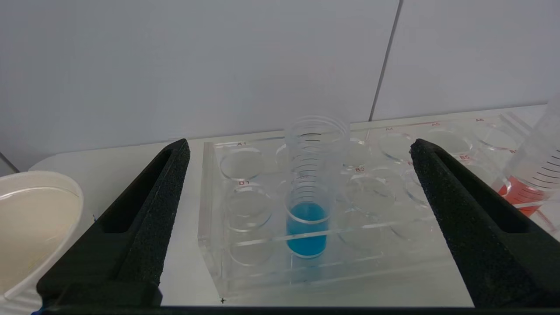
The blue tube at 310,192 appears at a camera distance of 192 mm.
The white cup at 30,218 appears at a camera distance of 169 mm.
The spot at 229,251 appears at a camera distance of 212 mm.
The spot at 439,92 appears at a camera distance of 320 mm.
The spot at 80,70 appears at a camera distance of 246 mm.
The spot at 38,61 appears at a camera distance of 237 mm.
